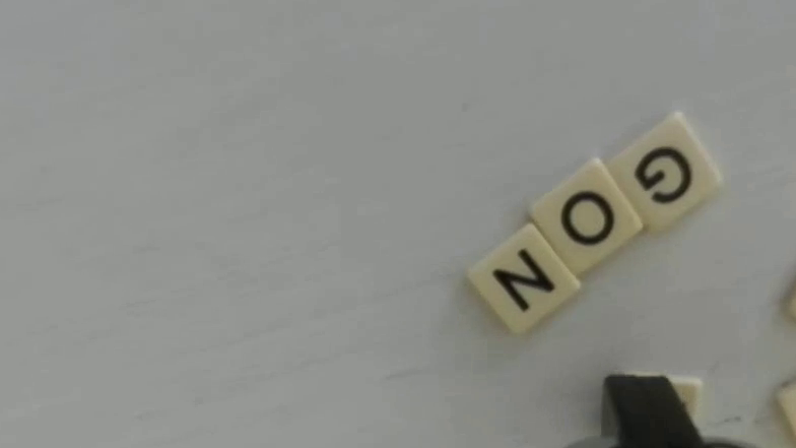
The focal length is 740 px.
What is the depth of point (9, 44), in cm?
15.0
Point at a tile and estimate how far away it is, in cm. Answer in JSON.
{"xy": [663, 170], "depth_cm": 15.9}
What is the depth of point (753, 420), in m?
0.180
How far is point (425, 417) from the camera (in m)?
0.178
